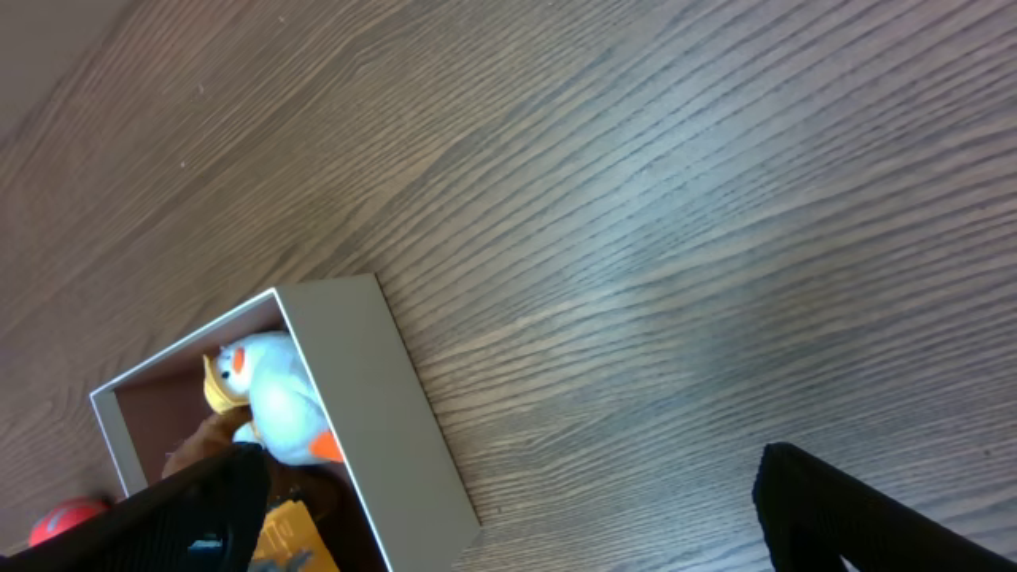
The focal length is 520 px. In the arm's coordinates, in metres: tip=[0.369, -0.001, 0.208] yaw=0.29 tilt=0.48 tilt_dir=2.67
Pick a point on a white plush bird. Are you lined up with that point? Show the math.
White plush bird: pixel (256, 374)
Where the gripper would land: (638, 308)
Error right in the image ≈ -0.234 m
Error up in the image ≈ -0.049 m
Image right, in the arm's axes = (cos(yaw), sin(yaw)) = (cos(0.29), sin(0.29)) = (0.958, 0.286)
Image up, in the arm's axes = (-sin(yaw), cos(yaw)) = (-0.286, 0.958)
Move = error right × image right + error up × image up = -0.234 × (0.958, 0.286) + (-0.049) × (-0.286, 0.958) = (-0.210, -0.114) m
New position = tip + move = (0.369, -0.001) + (-0.210, -0.114) = (0.159, -0.115) m
Distance to move = √((-0.210)² + (-0.114)²) = 0.239 m
Lined up (within 0.02 m)? 0.239 ≥ 0.02, so no
